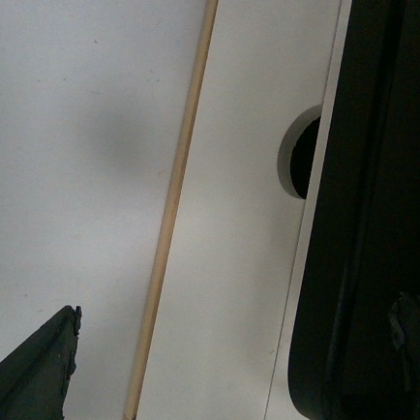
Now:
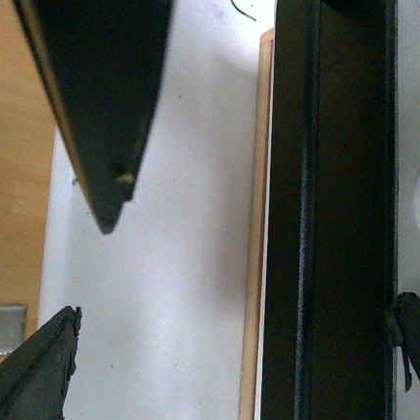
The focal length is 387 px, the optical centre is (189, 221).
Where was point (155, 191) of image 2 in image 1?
[53, 94]
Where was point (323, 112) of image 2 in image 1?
moved
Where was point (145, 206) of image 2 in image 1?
[36, 110]
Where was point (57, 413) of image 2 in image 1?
on the gripper
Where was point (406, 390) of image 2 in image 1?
moved
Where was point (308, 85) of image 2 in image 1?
moved
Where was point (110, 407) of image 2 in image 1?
out of view
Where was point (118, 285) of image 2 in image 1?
out of view
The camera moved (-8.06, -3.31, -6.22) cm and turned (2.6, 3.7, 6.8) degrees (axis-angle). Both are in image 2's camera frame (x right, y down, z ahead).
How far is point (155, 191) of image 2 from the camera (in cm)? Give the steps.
Same point in image 1: (53, 94)
Lens distortion: small
Without the rotation = (53, 94) rotated by (-2.6, -3.7, -6.8) degrees = (13, 129)
Parallax in x = 13 - 155 = -142 px
Pixels from centre = 13 - 189 = -176 px
Depth = (focal length * move right - pixels from centre * move ahead) / parallax = (387 * (-8.06) - (-176) * (-6.22)) / (-142) = (-3119.22 - 1094.72) / (-142) = -4213.94 / (-142) = 29.7 cm
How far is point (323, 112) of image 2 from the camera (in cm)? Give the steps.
Same point in image 1: it moved, so can't triangulate
Depth ≈ 11.6 cm
